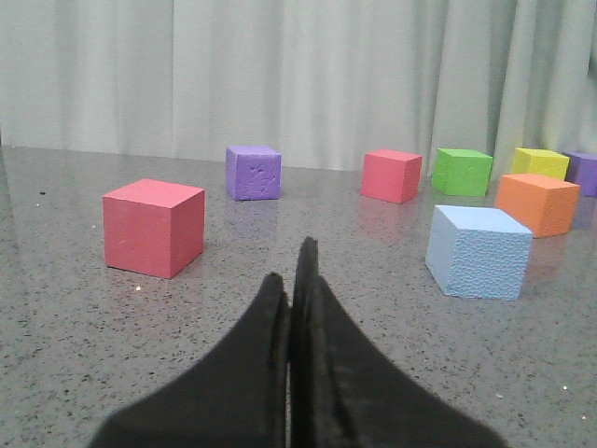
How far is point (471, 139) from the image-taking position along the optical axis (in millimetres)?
768

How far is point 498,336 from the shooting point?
1.056 feet

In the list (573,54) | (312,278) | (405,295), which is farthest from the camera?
(573,54)

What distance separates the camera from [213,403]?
6.2cm

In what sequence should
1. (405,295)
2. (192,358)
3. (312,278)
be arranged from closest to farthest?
(312,278)
(192,358)
(405,295)

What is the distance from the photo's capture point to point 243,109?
76.8 centimetres

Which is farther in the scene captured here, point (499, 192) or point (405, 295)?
point (499, 192)

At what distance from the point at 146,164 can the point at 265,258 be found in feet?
1.28

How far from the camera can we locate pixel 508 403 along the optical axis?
25.7 centimetres

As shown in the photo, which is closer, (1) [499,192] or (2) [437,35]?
(1) [499,192]

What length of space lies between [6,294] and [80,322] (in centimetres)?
7.2

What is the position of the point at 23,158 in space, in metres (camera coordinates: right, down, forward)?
(-0.427, -0.070, 0.715)

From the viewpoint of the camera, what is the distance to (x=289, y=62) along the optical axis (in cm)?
74.7

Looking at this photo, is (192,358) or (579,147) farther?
(579,147)

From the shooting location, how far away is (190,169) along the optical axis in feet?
2.35

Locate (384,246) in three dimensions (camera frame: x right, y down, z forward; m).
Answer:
(0.087, 0.044, 0.464)

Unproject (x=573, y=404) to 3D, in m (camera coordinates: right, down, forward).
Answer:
(0.154, 0.113, 0.259)

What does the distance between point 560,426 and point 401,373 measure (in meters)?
0.23

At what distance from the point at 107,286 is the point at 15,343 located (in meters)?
0.08

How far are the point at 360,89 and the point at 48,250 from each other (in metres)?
0.52

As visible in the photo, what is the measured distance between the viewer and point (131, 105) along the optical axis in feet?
2.52

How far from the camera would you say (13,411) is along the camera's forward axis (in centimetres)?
22.6

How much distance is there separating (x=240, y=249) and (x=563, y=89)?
620 mm
